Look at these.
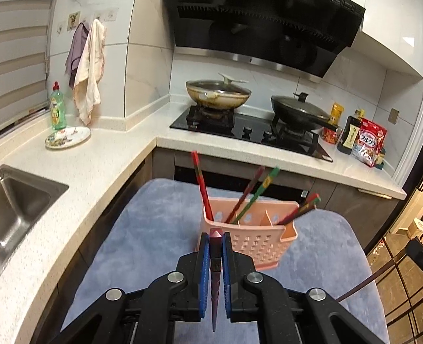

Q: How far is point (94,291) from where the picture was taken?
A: Looks like 0.281m.
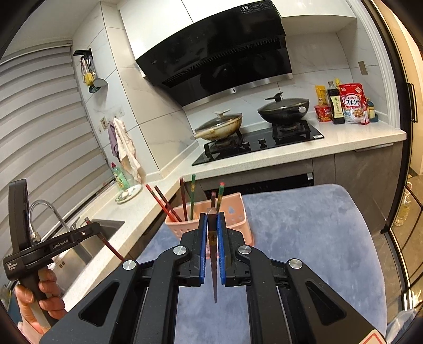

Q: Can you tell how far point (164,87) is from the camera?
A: It's 1.028m away.
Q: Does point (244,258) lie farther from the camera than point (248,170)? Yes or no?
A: no
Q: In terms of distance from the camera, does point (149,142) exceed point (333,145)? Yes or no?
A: yes
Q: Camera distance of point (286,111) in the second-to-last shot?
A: 0.863m from the camera.
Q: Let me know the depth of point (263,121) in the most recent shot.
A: Close to 1.167m.
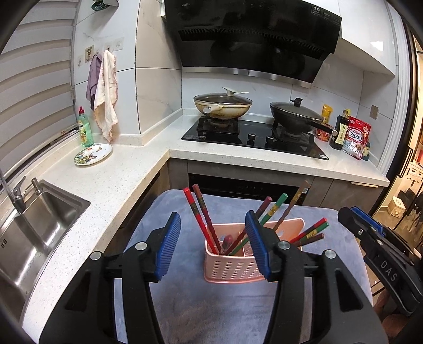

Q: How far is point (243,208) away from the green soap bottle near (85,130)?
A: Just about 0.846m.
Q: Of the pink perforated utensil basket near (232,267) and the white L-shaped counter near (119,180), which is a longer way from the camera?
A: The white L-shaped counter is deeper.
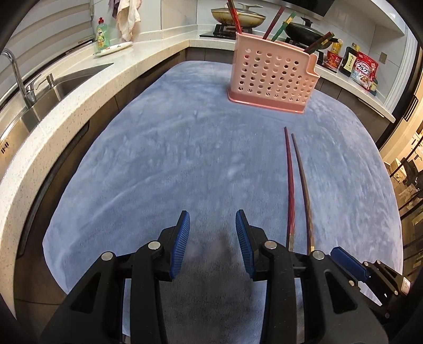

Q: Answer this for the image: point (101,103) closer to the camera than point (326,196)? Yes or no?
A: no
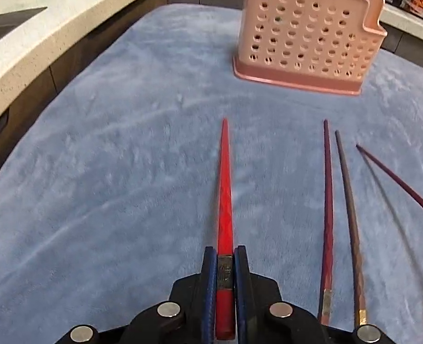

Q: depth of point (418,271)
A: Approximately 0.201m.
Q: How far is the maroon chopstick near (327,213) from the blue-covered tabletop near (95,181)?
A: 0.205m
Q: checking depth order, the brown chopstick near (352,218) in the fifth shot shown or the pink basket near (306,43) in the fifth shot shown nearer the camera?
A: The brown chopstick, it seems.
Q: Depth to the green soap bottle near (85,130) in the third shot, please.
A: Approximately 0.644m.
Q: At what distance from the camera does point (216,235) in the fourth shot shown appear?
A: It's roughly 0.163m from the lens.
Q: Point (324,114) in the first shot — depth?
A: The camera is 0.852m from point (324,114) in the first shot.
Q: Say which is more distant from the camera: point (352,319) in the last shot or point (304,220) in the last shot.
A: The more distant is point (304,220) in the last shot.
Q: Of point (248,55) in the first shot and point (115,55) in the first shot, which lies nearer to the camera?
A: Point (115,55) in the first shot is nearer.
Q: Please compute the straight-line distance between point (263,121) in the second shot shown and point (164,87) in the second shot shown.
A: Close to 0.781m.
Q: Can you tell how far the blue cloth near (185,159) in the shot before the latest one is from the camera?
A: Roughly 0.217m from the viewpoint.
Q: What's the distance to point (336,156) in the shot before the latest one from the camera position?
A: I'd estimate 0.255m.
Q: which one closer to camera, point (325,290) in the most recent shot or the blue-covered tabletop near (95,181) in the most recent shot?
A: It looks like point (325,290) in the most recent shot is nearer.
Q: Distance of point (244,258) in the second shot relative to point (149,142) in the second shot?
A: About 0.945m, straight-line.
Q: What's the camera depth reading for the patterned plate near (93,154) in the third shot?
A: Depth: 0.601m.
